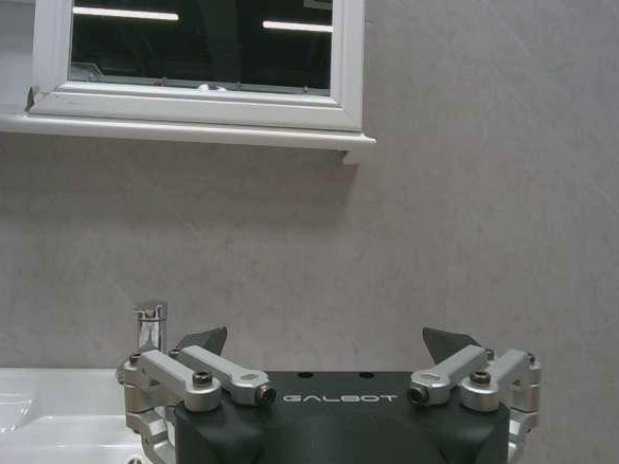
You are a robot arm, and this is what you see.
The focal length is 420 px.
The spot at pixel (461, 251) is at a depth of 29 inches.
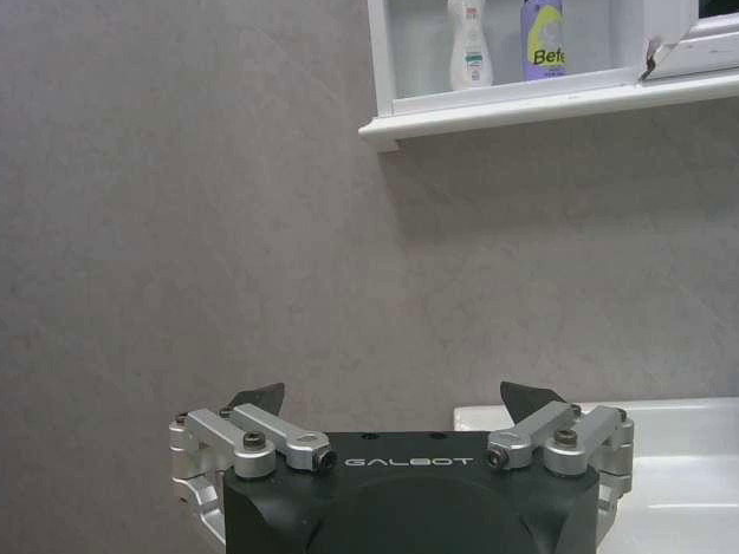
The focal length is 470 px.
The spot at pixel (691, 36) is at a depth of 18 inches.
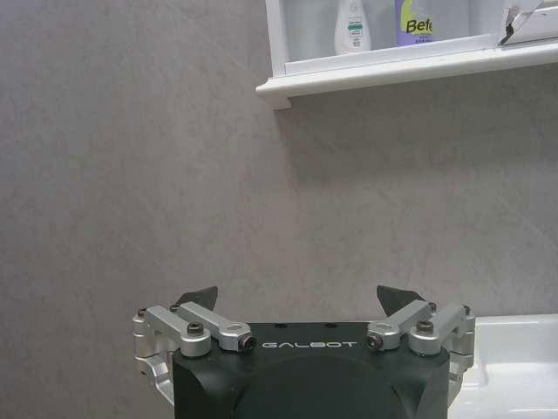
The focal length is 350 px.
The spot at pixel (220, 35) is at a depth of 21 inches.
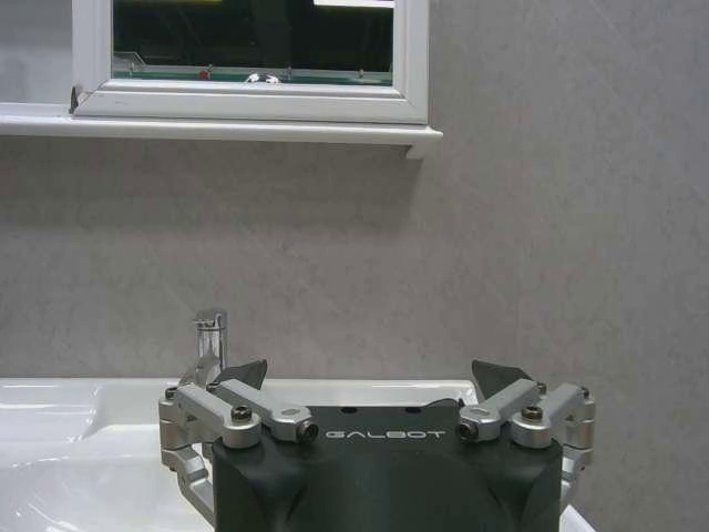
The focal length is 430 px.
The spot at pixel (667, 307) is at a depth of 28 inches.
